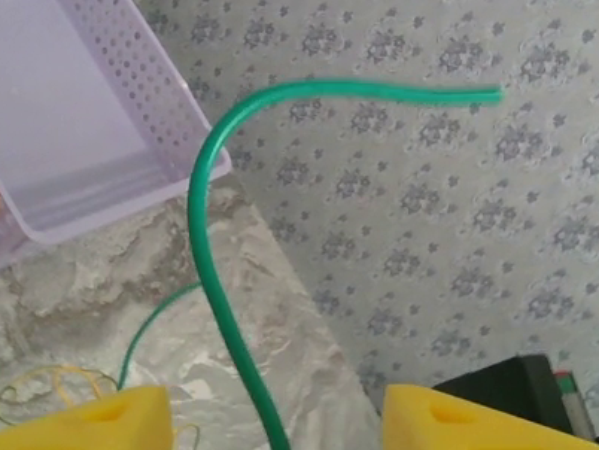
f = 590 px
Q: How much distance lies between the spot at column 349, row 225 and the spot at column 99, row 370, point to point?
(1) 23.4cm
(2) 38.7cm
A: 2
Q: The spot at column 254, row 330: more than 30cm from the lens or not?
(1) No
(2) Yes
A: 2
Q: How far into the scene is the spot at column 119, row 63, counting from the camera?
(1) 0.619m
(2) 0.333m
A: 1
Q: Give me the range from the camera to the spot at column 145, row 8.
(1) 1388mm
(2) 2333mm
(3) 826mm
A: 3
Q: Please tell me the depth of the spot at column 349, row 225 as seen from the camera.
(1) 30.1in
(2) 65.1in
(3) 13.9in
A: 1
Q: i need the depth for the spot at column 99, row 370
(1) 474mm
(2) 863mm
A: 1
